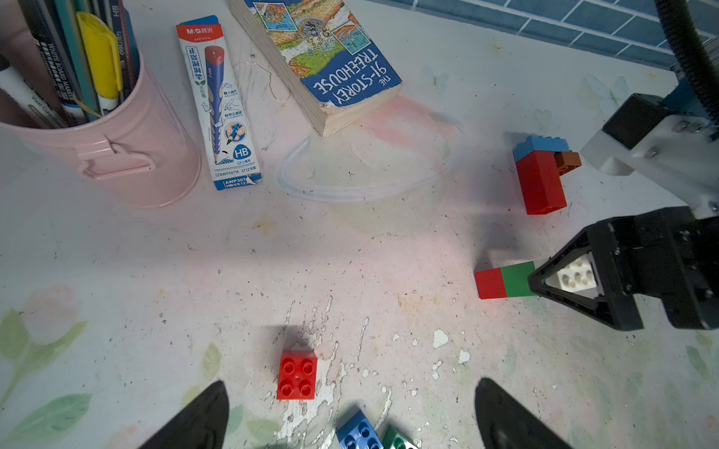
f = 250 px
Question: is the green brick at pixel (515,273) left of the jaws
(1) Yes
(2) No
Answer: 2

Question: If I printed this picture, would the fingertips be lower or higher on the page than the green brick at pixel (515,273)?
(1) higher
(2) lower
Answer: 2

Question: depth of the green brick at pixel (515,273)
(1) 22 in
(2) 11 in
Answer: 2

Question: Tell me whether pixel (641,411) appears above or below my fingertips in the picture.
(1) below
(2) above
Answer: 1

